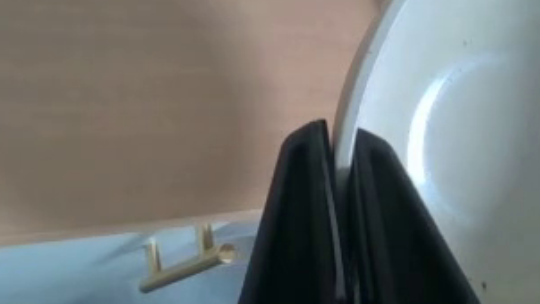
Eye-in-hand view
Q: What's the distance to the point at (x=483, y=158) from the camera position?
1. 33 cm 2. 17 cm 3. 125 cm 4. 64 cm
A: 2
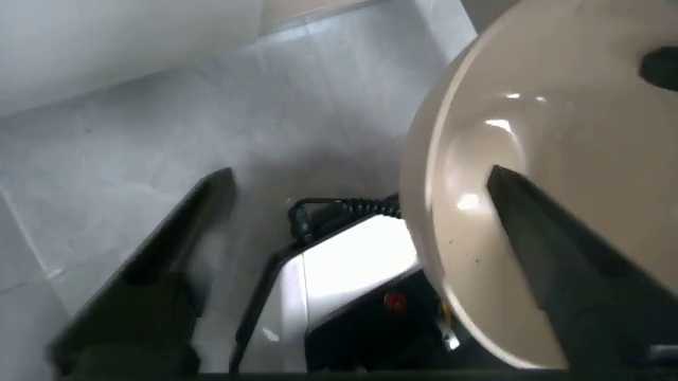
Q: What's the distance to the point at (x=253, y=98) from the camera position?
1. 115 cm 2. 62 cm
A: 2
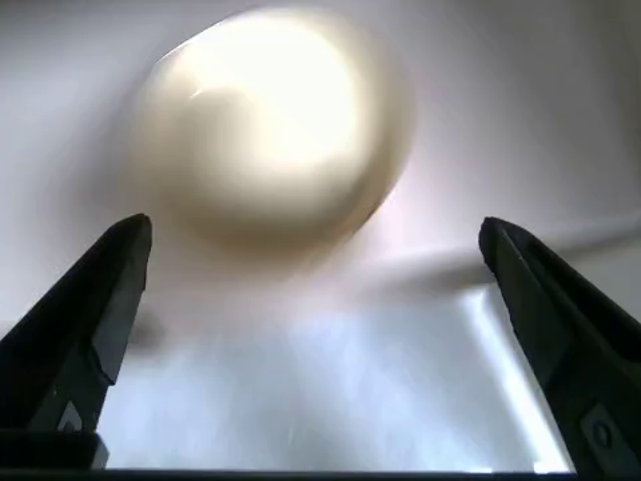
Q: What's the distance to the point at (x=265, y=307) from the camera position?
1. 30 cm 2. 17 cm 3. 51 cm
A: 3
